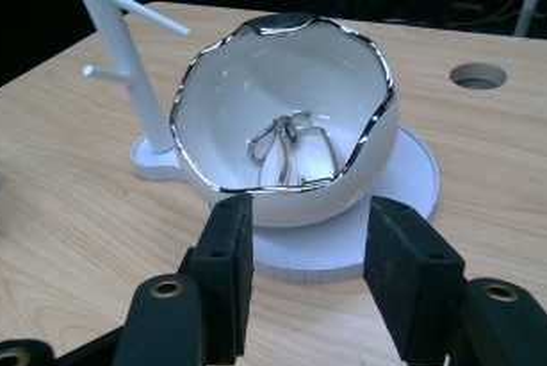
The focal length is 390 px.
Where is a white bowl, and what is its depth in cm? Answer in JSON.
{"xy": [294, 65], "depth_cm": 27.4}
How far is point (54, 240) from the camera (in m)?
0.304
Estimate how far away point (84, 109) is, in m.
0.437
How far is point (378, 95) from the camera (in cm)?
22.6
